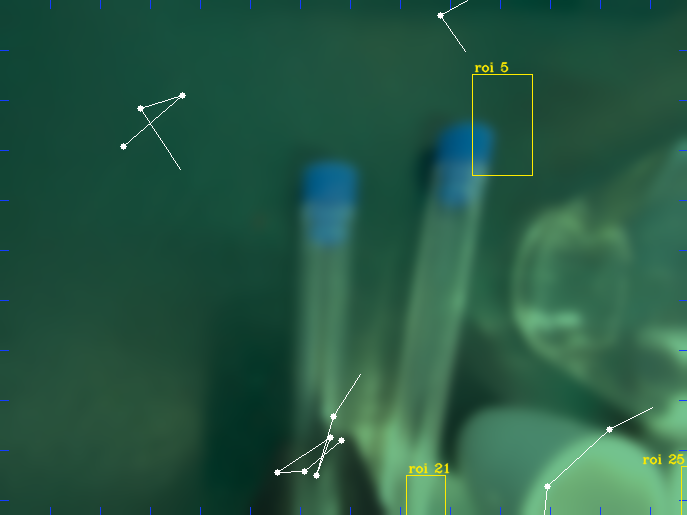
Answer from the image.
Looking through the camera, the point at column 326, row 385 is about 0.08 meters away.
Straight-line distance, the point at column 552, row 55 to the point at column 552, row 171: 0.04 meters.
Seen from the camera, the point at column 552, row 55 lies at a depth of 0.11 meters.
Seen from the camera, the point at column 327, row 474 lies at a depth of 0.08 meters.
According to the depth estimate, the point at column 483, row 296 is 0.11 meters from the camera.
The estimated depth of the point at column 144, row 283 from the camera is 0.08 meters.
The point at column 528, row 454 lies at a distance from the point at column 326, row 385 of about 0.05 meters.
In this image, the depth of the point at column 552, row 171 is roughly 0.11 meters.
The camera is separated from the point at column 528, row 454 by 0.08 meters.
